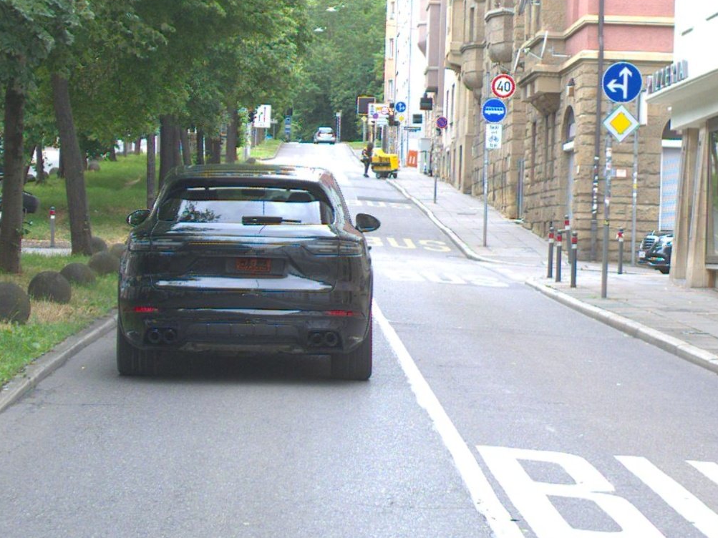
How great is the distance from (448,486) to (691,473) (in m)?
1.89

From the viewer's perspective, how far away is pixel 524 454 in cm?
1427

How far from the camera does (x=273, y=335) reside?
58.6 ft

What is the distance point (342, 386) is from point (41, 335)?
11.7 ft

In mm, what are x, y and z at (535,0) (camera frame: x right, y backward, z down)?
(5413, -75406, -8224)

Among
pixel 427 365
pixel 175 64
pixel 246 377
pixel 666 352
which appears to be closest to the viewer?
pixel 246 377

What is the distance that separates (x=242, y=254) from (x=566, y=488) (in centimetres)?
549

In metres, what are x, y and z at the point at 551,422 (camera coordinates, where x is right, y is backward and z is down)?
(1.29, -16.48, 1.02)

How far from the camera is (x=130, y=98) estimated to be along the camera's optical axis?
42.1m

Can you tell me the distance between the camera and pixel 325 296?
17827 millimetres

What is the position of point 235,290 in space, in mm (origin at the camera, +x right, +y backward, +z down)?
(-893, -17790, 156)

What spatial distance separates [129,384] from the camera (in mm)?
18503

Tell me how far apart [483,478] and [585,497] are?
0.85 m

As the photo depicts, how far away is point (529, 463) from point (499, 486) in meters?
1.03

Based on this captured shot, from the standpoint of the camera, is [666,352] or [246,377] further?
[666,352]

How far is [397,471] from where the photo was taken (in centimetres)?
1323

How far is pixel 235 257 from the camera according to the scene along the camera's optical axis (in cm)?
1781

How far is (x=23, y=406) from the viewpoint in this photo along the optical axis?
16164mm

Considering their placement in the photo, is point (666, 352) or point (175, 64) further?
point (175, 64)

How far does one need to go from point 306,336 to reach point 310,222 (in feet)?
2.80

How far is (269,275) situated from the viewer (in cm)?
1784

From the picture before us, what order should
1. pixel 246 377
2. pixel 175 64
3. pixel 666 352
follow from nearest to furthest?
pixel 246 377 < pixel 666 352 < pixel 175 64
